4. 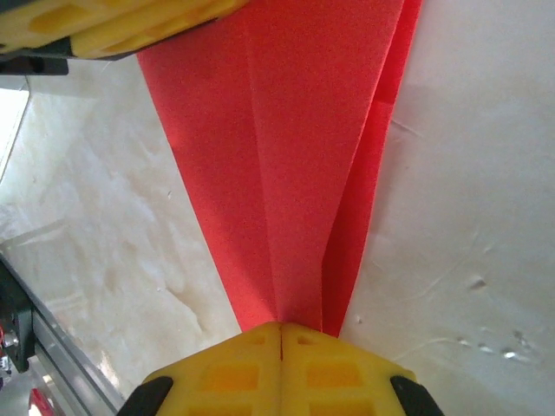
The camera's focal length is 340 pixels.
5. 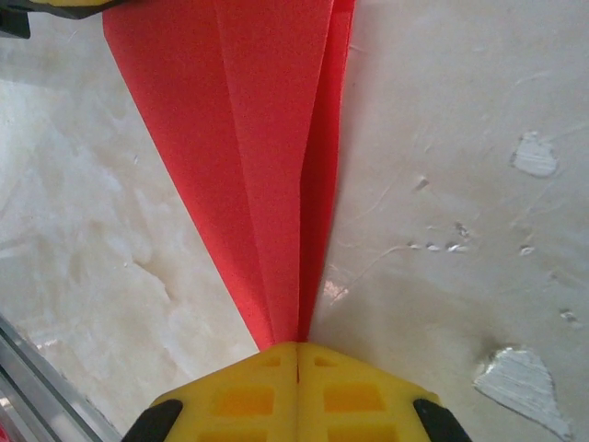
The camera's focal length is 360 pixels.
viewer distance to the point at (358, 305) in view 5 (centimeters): 8.6
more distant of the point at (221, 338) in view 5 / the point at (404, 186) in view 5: point at (221, 338) in view 5
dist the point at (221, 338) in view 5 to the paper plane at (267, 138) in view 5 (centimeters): 6.4
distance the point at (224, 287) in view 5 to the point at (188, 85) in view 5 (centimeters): 6.1
